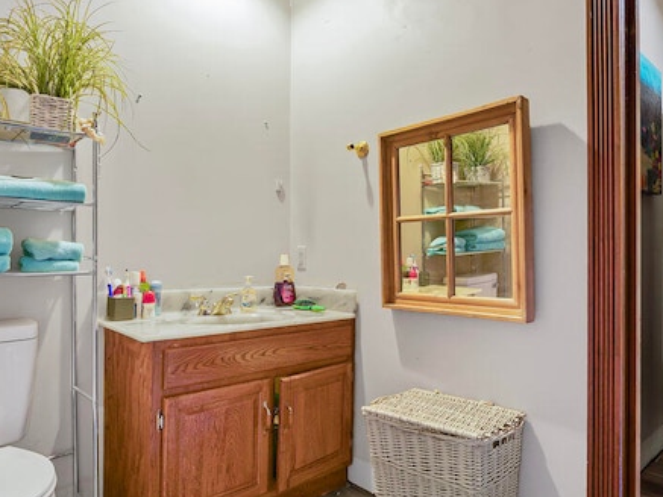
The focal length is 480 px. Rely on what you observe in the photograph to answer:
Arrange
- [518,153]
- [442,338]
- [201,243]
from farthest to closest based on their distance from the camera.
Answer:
[201,243] > [442,338] > [518,153]

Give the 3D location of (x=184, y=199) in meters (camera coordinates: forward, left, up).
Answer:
(2.23, 0.68, 0.23)

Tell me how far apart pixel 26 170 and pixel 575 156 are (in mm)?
1958

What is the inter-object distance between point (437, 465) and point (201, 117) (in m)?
1.80

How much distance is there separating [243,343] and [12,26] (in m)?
1.45

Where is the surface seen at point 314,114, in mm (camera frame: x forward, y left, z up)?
(2524, 88, 695)

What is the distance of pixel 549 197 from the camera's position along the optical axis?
64.8 inches

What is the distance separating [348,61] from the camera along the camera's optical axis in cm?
236

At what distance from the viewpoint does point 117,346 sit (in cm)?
182

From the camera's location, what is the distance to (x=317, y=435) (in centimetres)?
206

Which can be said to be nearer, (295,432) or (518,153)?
(518,153)

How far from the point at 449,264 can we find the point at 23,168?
165 centimetres

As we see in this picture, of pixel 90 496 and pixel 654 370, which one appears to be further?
pixel 654 370

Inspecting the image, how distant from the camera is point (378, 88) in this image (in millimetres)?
2223

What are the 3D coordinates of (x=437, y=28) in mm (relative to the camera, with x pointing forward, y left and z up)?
(1997, -430, 897)

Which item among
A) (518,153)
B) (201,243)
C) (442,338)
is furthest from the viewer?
(201,243)

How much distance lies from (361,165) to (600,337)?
4.01 ft

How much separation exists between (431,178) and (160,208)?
3.88ft

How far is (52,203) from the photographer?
165 cm

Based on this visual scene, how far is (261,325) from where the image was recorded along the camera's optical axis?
6.15 feet

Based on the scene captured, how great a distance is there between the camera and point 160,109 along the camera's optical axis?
215 cm

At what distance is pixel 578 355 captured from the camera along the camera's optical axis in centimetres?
156

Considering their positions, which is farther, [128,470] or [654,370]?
[654,370]
